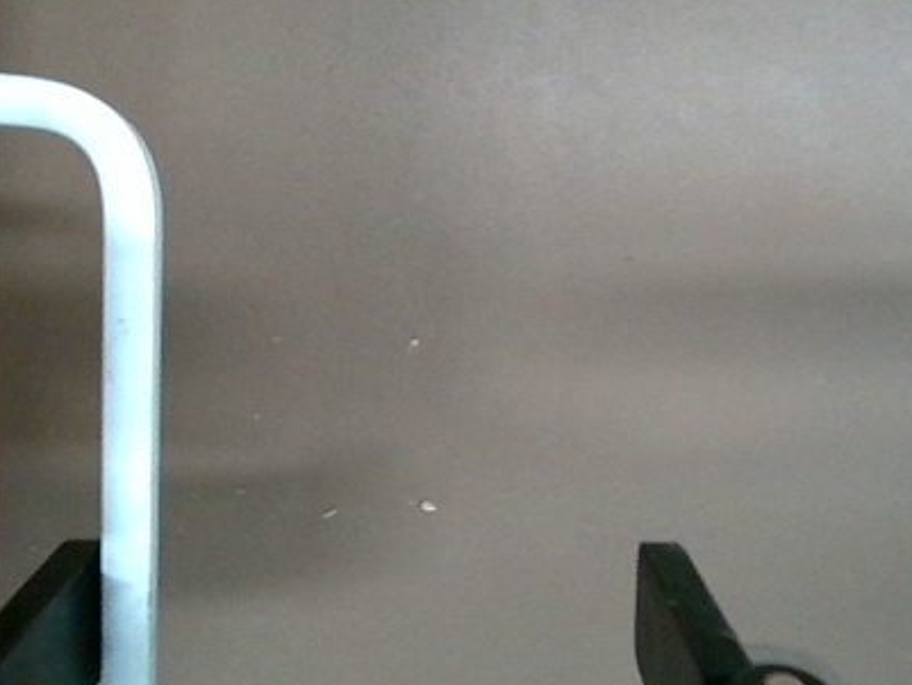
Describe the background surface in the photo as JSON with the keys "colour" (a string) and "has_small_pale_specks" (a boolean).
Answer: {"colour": "greyish brown", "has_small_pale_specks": true}
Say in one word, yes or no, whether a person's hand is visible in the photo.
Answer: No
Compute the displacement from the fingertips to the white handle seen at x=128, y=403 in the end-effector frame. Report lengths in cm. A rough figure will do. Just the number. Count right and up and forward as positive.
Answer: -3, 5, -3
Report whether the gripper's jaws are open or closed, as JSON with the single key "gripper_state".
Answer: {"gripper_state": "open"}
